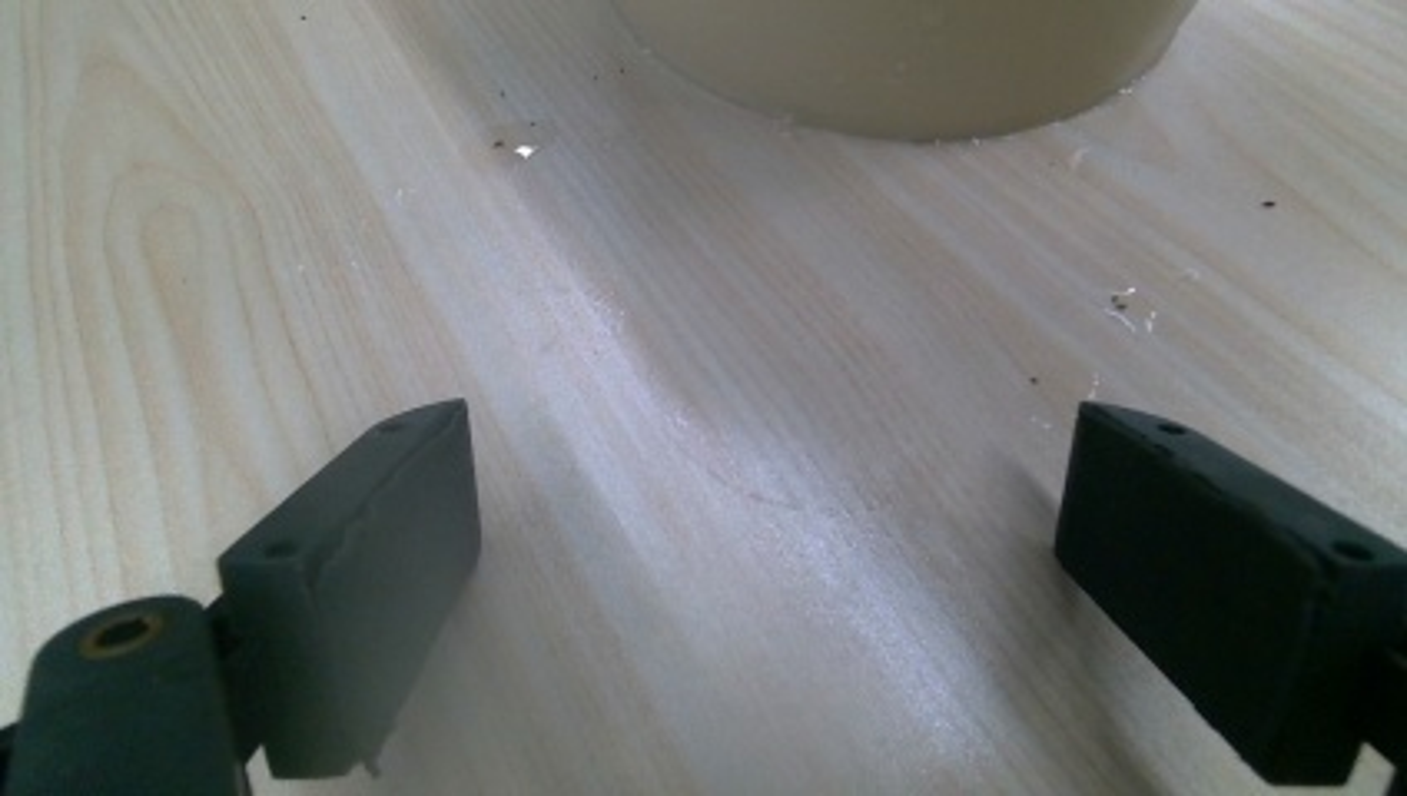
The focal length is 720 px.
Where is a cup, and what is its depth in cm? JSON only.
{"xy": [920, 71], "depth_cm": 12.6}
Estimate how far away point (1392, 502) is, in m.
0.105
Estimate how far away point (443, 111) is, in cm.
14.5
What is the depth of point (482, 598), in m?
0.099
